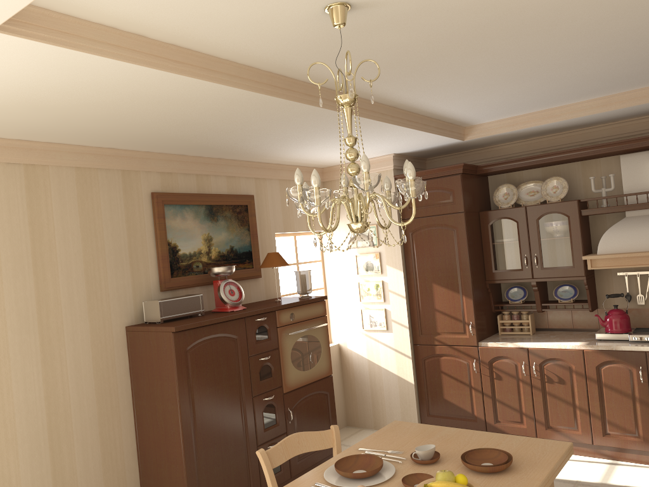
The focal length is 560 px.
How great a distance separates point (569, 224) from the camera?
4435 mm

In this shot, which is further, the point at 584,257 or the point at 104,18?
the point at 584,257

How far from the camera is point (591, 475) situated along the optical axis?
385 centimetres

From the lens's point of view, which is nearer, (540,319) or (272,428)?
(272,428)

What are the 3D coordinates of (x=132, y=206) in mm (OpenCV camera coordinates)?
(-1285, -248, 3754)

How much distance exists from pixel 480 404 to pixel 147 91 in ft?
11.8

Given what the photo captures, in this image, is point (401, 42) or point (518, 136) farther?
point (518, 136)

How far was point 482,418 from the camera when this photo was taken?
4.63 metres

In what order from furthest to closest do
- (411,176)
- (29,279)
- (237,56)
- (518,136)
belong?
(518,136)
(29,279)
(237,56)
(411,176)

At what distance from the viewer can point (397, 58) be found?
270 centimetres

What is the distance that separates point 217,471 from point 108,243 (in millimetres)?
1600

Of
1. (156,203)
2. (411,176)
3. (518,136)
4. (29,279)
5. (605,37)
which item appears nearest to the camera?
(411,176)

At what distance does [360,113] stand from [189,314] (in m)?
1.72

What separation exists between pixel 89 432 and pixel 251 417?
3.33 feet

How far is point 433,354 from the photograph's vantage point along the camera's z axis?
16.0 feet

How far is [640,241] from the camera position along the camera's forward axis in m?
4.09

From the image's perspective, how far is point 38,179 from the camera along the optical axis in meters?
3.28

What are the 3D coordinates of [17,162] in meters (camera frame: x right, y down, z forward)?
(-1.74, -0.46, 3.18)

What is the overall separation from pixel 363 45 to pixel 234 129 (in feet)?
3.93

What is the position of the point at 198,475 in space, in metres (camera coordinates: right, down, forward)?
(-0.77, 1.41, 3.42)

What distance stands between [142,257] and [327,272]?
2.13 metres

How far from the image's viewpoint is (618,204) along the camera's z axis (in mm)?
4488

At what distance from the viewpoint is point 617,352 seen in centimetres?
400
